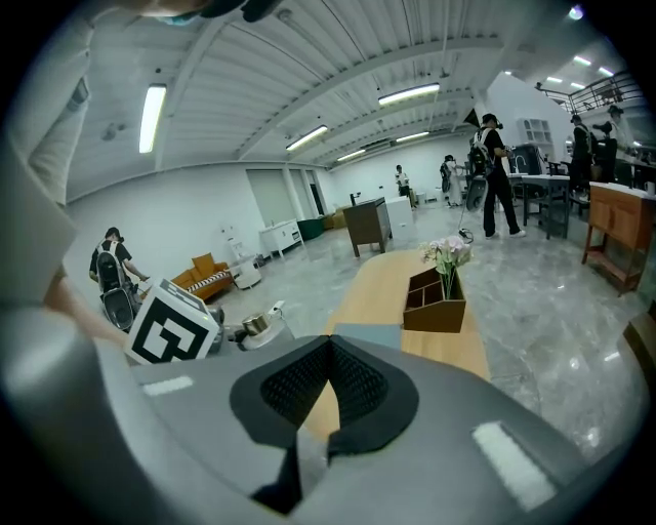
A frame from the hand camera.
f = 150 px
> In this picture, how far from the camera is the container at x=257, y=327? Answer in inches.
6.3
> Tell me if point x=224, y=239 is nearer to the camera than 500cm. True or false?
True
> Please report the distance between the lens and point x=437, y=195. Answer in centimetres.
417.5
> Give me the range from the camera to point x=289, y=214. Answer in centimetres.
449.5
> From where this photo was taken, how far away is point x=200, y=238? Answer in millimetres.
2545
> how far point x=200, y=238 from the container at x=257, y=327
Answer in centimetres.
349.2
